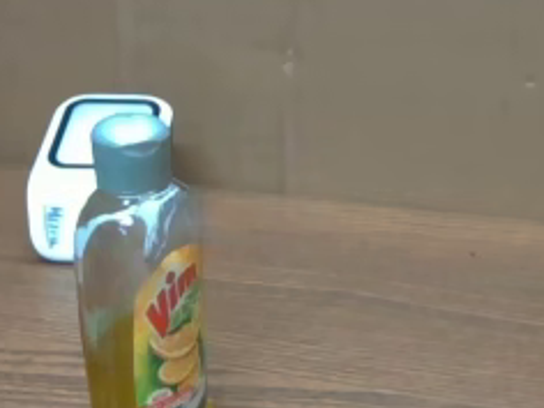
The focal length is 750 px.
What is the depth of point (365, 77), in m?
0.607
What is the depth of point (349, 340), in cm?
45.6
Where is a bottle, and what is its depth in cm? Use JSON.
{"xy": [139, 250], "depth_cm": 30.0}
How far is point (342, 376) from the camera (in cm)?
42.1
